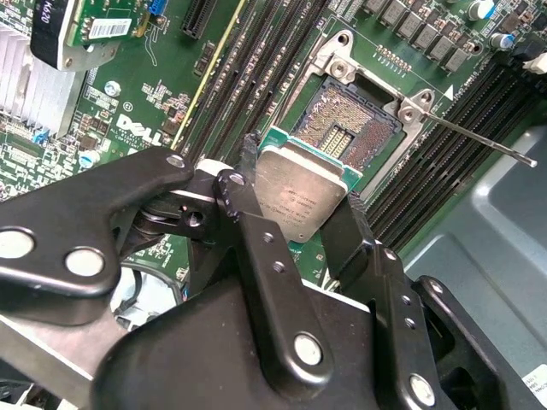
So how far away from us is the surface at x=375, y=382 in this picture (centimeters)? I'd say 7.2 centimeters.
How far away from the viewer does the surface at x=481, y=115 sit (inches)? 7.3 inches from the camera.
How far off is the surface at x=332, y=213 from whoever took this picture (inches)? Maybe 6.0 inches.
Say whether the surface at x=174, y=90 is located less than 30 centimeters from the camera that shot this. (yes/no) yes
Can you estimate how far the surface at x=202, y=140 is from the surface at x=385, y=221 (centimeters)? Looks like 12.6 centimeters.
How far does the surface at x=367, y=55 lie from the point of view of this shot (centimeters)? Approximately 17.4 centimeters.
